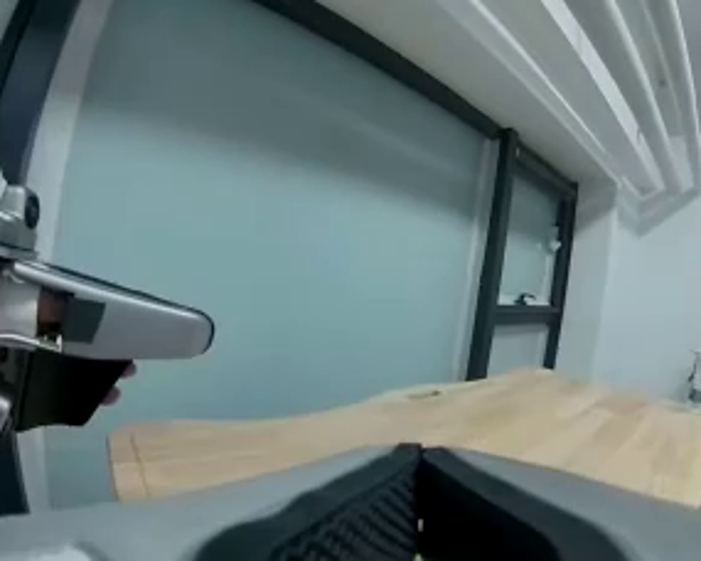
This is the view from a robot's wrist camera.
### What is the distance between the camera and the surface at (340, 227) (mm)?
1213

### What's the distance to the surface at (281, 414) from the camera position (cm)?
116.5

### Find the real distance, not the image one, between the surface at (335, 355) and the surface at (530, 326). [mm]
1445

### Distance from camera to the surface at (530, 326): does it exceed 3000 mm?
Nope.

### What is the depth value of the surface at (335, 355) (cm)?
126.8

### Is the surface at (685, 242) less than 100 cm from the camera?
Nope.

